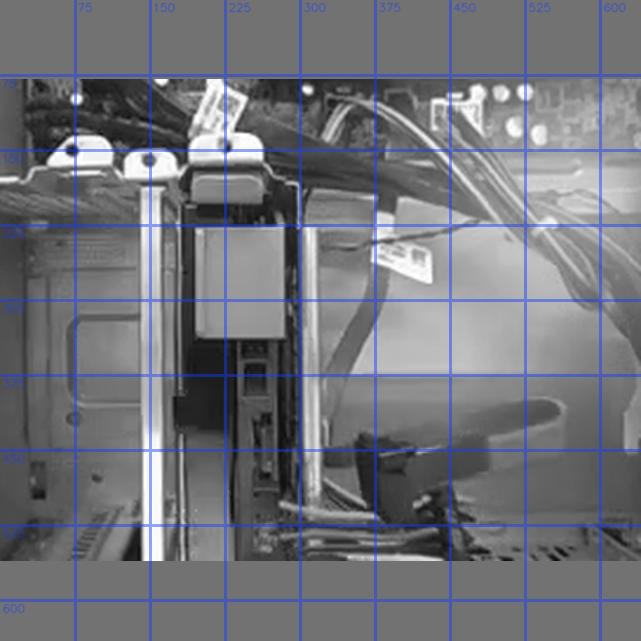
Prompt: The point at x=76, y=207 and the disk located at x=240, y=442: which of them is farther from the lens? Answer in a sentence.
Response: That would be the point at x=76, y=207.

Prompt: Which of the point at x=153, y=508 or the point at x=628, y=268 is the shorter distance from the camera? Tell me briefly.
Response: Should be the point at x=153, y=508.

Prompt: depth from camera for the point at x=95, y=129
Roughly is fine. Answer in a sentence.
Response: It's about 30 cm away.

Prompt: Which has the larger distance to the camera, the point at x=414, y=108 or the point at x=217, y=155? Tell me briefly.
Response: Probably the point at x=414, y=108.

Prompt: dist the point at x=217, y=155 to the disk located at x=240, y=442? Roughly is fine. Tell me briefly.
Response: Best guess: 7 cm.

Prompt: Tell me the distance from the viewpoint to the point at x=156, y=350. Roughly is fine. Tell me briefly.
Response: 22 cm or so.

